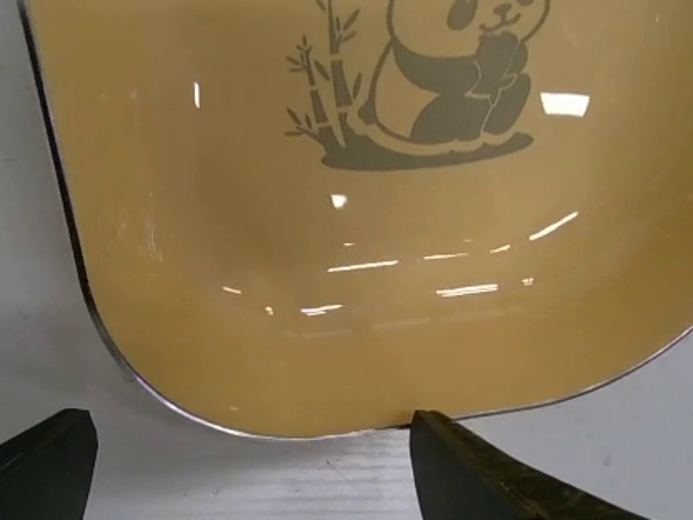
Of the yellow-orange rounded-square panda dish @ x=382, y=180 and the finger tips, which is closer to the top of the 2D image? The yellow-orange rounded-square panda dish @ x=382, y=180
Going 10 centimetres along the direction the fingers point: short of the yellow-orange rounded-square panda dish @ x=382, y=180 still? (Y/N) N
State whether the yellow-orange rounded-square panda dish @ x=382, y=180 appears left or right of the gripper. Right
